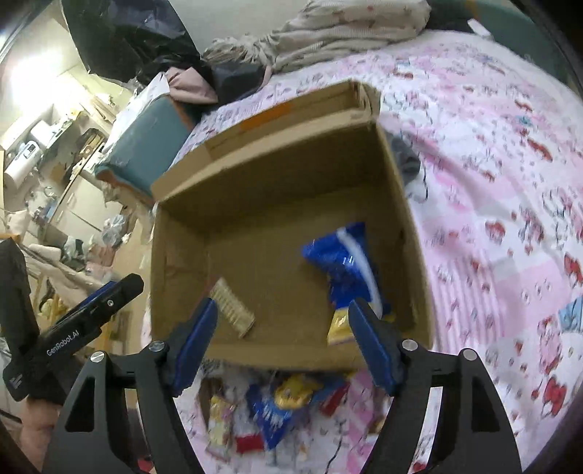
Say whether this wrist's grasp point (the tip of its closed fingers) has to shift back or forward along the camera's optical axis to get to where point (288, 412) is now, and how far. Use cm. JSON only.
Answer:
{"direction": "forward", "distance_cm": 2.0}

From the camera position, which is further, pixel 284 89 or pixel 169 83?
pixel 169 83

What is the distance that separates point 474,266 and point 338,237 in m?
0.158

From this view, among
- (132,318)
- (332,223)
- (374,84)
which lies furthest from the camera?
(132,318)

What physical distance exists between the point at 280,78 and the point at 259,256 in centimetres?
76.2

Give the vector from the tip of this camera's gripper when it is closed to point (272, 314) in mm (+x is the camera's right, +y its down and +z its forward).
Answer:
(-13, 50, 136)

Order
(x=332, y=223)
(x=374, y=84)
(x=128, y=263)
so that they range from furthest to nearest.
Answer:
1. (x=128, y=263)
2. (x=374, y=84)
3. (x=332, y=223)

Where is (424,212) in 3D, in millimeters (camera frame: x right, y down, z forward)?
(173, -38, 233)

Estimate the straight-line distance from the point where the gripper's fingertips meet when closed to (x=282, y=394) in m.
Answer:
0.103

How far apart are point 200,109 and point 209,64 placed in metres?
0.221

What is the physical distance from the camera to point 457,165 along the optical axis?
21.9cm

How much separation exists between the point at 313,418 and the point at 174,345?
0.661ft

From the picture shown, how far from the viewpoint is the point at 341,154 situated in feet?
0.662

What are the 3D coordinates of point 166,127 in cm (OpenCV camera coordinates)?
(-40.8, -40.6, 64.2)

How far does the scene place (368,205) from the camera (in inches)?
9.65

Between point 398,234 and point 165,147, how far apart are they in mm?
724

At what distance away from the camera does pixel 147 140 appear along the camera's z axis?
1.797ft

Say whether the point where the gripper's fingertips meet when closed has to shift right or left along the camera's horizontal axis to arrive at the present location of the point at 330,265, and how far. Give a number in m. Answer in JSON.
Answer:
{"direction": "right", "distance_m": 0.045}

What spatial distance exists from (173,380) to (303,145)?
0.196 metres

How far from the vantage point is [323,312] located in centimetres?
23.8

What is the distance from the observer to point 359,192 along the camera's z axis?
0.253m

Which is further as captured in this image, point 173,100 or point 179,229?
point 173,100

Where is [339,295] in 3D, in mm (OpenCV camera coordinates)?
(57, 52, 214)

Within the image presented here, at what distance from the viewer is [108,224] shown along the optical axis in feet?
6.013

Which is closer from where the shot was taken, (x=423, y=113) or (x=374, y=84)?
(x=423, y=113)

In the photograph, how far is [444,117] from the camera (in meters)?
0.265

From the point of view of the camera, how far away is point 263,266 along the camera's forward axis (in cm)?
28.8
